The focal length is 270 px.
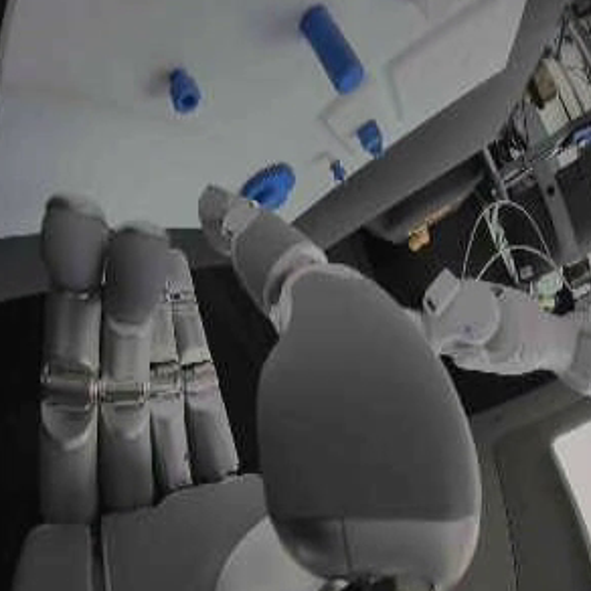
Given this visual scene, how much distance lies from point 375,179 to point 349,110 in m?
0.264

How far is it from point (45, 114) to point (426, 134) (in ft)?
1.491

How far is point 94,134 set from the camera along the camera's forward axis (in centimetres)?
11.3

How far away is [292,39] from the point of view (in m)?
0.133

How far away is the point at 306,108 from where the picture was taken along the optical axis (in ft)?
0.663

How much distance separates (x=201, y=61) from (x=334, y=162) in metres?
0.190

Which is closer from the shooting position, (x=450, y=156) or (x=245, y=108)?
(x=245, y=108)

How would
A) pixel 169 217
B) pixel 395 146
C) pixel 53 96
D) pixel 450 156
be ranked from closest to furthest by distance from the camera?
pixel 53 96, pixel 169 217, pixel 395 146, pixel 450 156

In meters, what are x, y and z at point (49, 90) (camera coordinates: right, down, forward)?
(-0.103, -0.078, 0.075)

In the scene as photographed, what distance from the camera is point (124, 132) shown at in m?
0.126

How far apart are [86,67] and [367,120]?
0.247m

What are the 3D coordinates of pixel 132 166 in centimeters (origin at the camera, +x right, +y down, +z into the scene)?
(-10.5, -7.2, 15.3)

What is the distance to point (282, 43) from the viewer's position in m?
0.133

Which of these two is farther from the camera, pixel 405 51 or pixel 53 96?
pixel 405 51

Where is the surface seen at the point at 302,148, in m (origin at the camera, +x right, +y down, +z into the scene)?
(0.010, -0.115, 0.256)

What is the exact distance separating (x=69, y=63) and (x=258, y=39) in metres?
0.094

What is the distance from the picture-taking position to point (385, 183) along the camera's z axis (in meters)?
0.526

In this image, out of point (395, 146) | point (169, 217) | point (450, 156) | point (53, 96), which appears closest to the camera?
point (53, 96)

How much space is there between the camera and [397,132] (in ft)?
1.051

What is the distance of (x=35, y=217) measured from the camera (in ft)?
0.416

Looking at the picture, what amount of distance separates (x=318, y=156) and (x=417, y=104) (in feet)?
0.416

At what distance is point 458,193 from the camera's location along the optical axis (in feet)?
4.281
